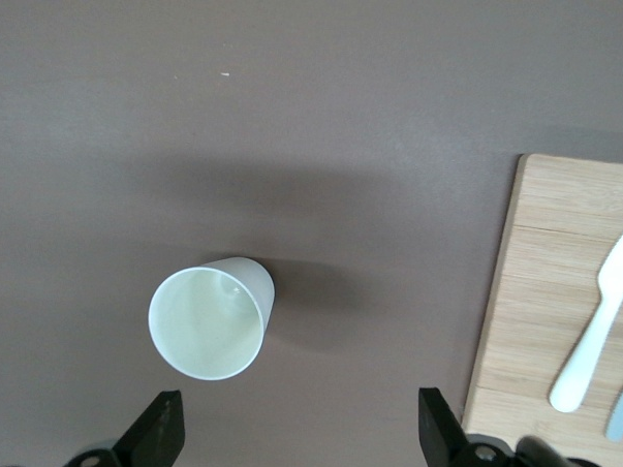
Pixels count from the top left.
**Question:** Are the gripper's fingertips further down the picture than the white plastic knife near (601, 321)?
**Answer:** yes

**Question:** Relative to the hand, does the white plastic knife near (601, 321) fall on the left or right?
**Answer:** right

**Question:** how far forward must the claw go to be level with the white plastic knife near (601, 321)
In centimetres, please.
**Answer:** 12.7

